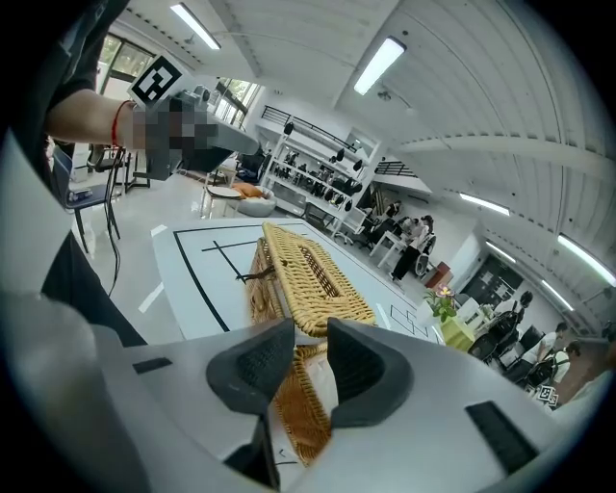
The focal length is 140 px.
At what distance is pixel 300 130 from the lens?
8.614 feet

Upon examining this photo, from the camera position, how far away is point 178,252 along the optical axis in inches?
8.70

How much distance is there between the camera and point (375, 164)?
10.446ft

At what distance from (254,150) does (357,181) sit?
10.893ft

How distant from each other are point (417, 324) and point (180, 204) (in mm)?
3002

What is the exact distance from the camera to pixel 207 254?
0.258 m

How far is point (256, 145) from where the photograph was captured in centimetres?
17.7

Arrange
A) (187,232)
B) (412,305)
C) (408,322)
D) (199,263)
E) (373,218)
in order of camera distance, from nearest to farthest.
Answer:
(199,263), (187,232), (408,322), (412,305), (373,218)

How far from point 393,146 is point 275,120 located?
741.1cm

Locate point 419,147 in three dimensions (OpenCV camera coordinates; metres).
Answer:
(2.308, -2.144, 2.296)

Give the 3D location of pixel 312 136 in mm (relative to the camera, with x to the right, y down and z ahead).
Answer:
(32, -2445, 2708)

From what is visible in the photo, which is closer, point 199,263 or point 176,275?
point 176,275

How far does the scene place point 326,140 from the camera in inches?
102.27

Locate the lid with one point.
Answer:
(308,274)

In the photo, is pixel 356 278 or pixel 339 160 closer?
pixel 356 278

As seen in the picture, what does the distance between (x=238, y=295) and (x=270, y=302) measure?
0.112 meters

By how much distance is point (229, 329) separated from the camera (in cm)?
17.0

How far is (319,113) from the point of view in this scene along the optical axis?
20.279 feet
